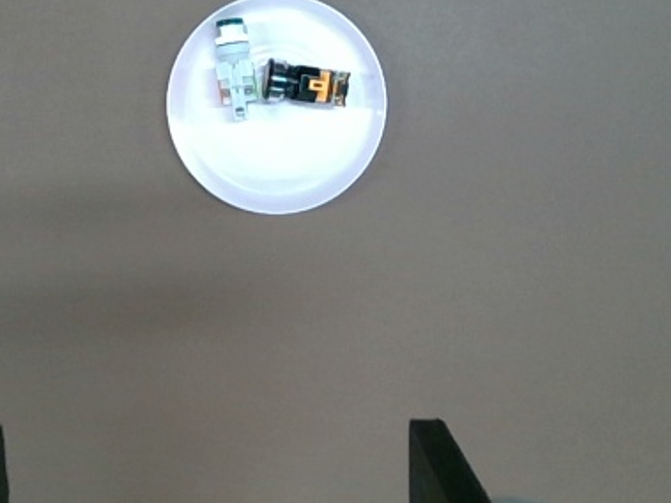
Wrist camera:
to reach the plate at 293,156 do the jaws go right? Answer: yes
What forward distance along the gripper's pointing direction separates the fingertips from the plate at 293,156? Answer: 43.8 cm
